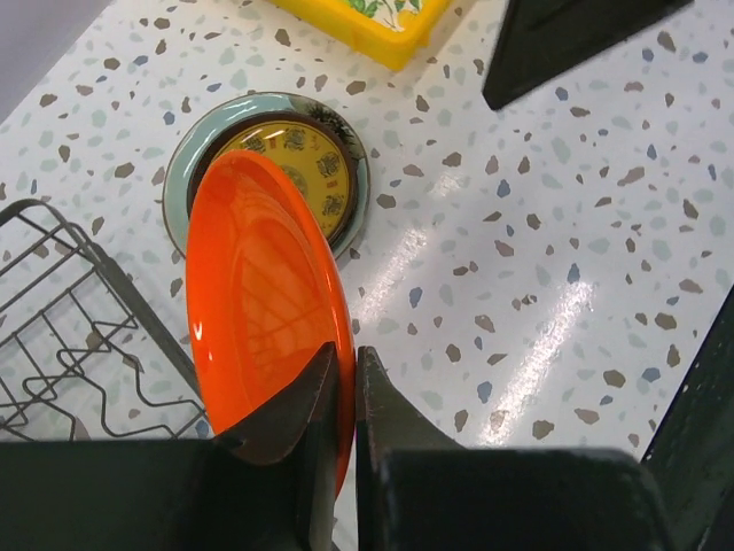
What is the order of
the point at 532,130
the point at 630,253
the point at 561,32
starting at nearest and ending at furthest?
1. the point at 561,32
2. the point at 630,253
3. the point at 532,130

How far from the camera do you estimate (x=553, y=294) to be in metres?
0.41

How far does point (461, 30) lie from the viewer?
47.0cm

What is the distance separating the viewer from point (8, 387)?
409 mm

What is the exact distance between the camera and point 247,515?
0.05 metres

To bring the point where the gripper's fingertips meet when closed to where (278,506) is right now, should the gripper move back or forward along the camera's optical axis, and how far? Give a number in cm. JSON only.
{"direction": "back", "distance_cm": 9.8}

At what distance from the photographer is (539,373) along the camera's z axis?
39.1 centimetres

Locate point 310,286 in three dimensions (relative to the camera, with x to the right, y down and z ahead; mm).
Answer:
(-24, 3, 171)

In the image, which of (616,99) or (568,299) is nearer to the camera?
(568,299)

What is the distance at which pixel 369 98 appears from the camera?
0.46 metres

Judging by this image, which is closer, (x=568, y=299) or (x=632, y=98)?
(x=568, y=299)

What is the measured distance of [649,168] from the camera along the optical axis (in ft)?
1.40

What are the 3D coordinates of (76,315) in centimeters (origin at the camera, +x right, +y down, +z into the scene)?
(-28.4, 3.4, 42.2)

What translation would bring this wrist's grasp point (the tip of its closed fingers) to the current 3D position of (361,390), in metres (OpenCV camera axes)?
(0.005, 0.001, -0.047)

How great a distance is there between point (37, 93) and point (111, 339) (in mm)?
289

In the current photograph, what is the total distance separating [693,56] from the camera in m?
0.45

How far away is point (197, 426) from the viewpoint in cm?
39.5

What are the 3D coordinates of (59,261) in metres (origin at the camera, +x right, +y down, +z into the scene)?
(-0.304, -0.017, 0.426)

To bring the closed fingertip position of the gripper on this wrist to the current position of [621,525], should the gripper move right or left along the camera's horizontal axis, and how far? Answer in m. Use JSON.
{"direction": "right", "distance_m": 0.025}

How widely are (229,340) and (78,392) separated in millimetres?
289

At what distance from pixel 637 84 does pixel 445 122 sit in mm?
198

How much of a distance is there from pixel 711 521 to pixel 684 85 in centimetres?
40.0

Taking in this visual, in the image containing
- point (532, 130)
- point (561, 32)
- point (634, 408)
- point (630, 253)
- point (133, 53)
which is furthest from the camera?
point (133, 53)

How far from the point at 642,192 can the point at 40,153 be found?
608 mm

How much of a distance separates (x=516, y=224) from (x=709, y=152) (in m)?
0.20

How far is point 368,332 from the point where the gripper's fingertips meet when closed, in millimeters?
258
